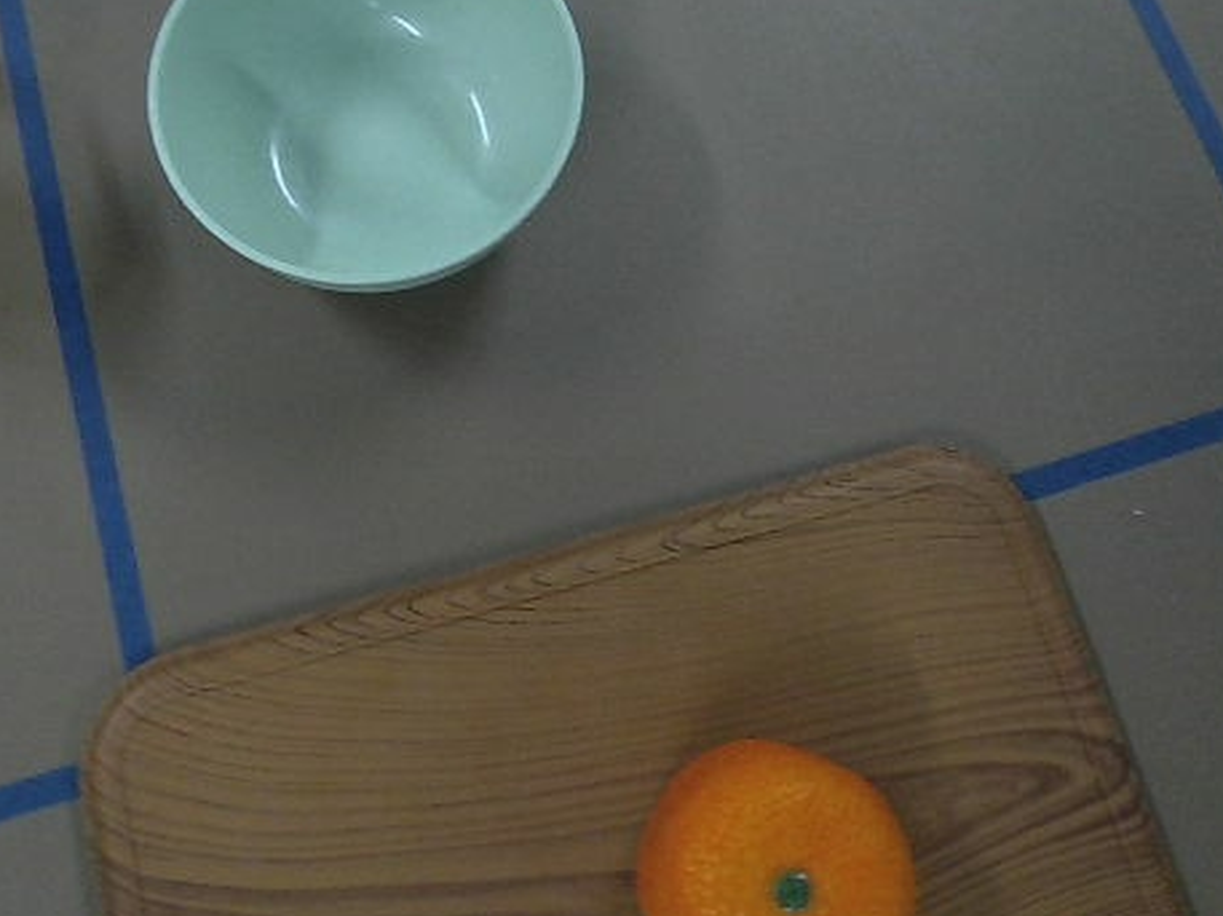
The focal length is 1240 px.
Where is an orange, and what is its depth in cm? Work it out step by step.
Location: (774, 853)
Endpoints: (640, 846), (908, 846)
Size in the image = 908 - 640 = 268 px
Real size ≈ 6.9 cm
Distance = focal length * real size / size in the image = 1240 * 6.9 / 268 = 31.9 cm
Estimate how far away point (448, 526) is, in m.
0.401
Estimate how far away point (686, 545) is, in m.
0.389
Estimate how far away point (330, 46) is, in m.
0.438
